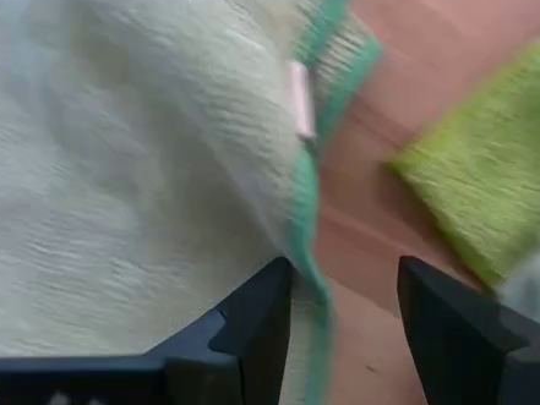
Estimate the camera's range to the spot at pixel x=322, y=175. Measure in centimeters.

12.4 cm.

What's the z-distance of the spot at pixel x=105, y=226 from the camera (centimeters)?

13.1 cm.

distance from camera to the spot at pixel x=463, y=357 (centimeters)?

6.7 cm.

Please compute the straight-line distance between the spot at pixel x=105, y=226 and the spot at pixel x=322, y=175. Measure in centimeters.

7.1 cm.

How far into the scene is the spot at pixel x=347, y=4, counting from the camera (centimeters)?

11.9 cm.

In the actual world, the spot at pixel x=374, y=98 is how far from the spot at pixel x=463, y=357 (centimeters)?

8.1 cm.

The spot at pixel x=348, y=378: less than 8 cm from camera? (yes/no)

No.

